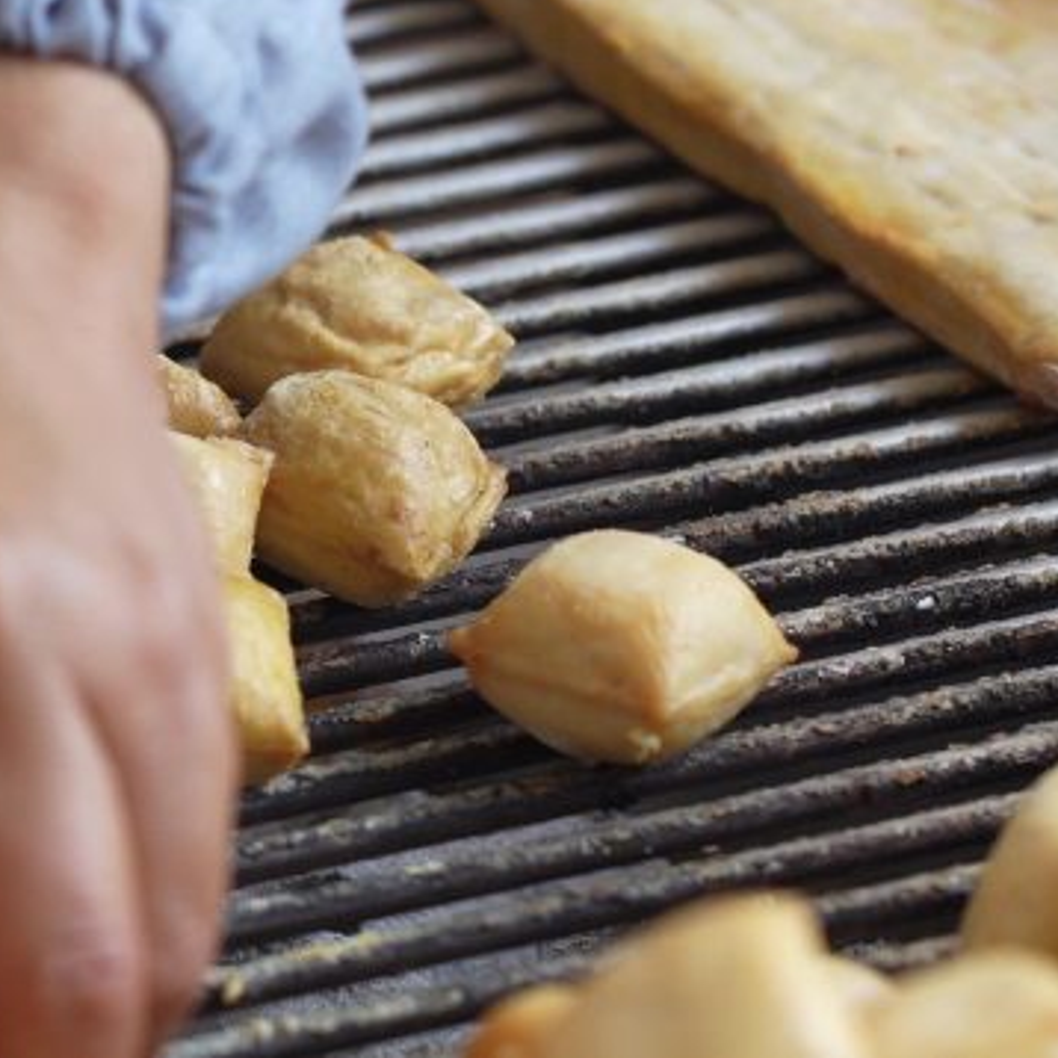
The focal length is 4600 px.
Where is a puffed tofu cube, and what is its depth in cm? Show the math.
Location: (622, 648)
Edges: (453, 651), (790, 645)
Size in pixels = sqrt((790 - 453)**2 + (651 - 645)**2) = 337 px
Real size ~ 4.6 cm
Depth = focal length * real size / size in pixels = 4600 * 4.6 / 337 = 62.8 cm
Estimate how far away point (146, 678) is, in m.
0.494
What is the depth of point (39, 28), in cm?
55.1
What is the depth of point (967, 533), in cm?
67.2
